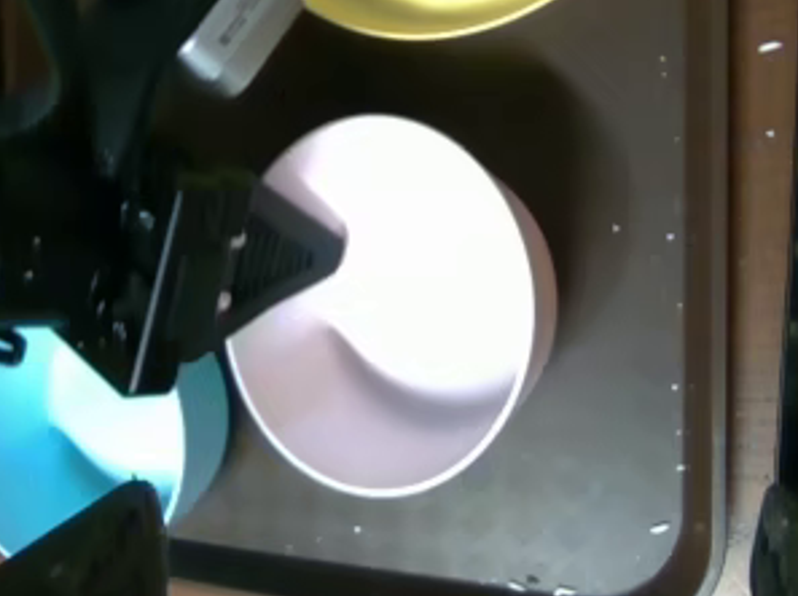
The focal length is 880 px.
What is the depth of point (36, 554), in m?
0.080
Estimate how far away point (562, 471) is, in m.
0.309
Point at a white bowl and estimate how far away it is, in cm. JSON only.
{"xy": [388, 366], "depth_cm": 32.3}
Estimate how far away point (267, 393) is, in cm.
29.7
